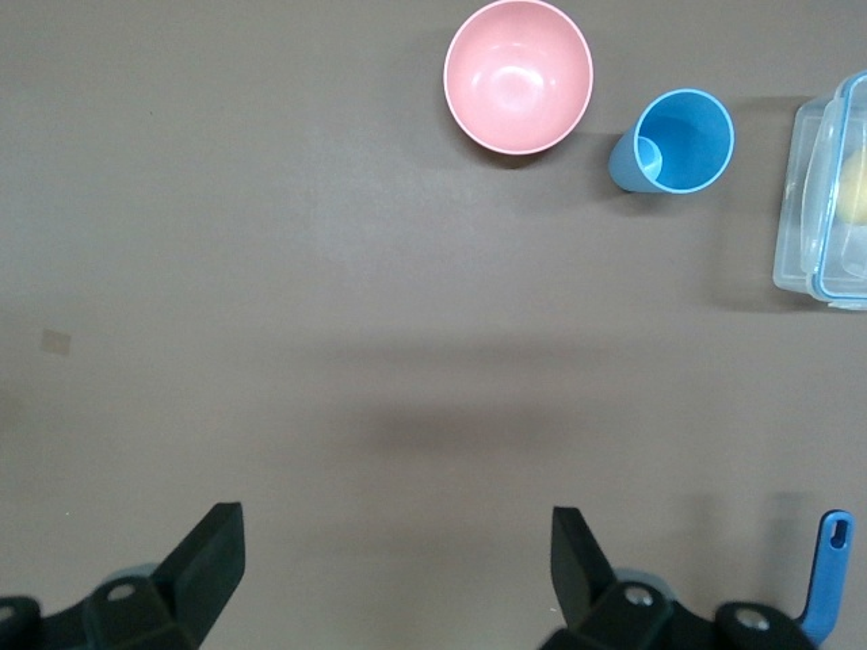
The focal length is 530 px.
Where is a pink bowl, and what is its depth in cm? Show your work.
Location: (519, 67)
Edges: (443, 77), (592, 77)
Size in the image = 592 - 443 = 149 px
Physical size ≈ 13.4 cm
Depth = focal length × physical size / size in the image = 530 × 13.4 / 149 = 47.7 cm
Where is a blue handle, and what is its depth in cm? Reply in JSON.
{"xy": [835, 535], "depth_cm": 49.7}
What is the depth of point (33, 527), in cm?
57.9
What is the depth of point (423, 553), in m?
0.586
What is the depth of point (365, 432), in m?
0.567
